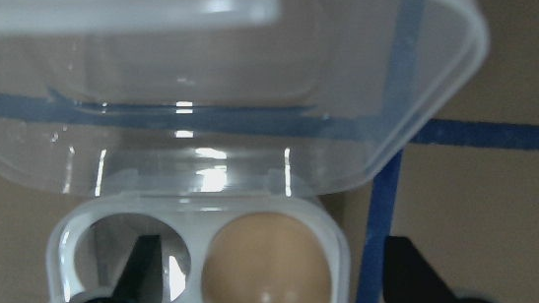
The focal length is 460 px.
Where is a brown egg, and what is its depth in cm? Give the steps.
Position in the image: (268, 278)
Edges: (202, 277), (330, 277)
Apparent span = 330 - 202 = 128 px
Real span ~ 4.0 cm
Depth = focal length * real span / apparent span = 460 * 4.0 / 128 = 14.4 cm
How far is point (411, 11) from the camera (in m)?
0.167
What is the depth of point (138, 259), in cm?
13.0
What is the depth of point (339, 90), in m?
0.174
